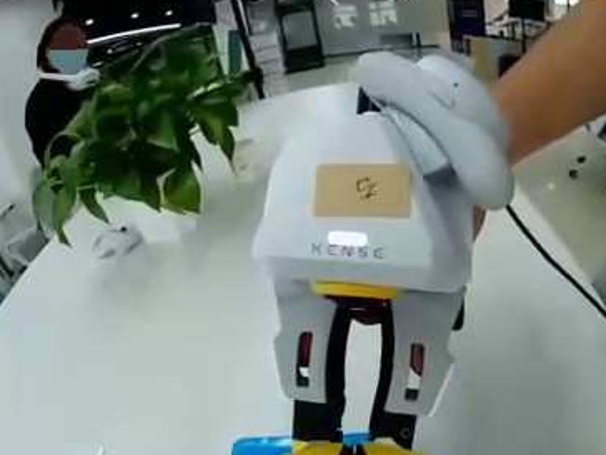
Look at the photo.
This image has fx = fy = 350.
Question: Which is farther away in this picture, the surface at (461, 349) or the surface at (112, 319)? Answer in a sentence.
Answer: Between the surface at (461, 349) and the surface at (112, 319), the more distant from the lens is the surface at (112, 319).

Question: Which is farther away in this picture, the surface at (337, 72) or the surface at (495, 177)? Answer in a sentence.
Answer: Between the surface at (337, 72) and the surface at (495, 177), the more distant from the lens is the surface at (337, 72).

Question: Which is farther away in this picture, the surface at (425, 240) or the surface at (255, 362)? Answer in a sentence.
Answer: Between the surface at (425, 240) and the surface at (255, 362), the more distant from the lens is the surface at (255, 362).

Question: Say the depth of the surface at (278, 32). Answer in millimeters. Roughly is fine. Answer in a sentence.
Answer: In this image, the depth of the surface at (278, 32) is roughly 5561mm.

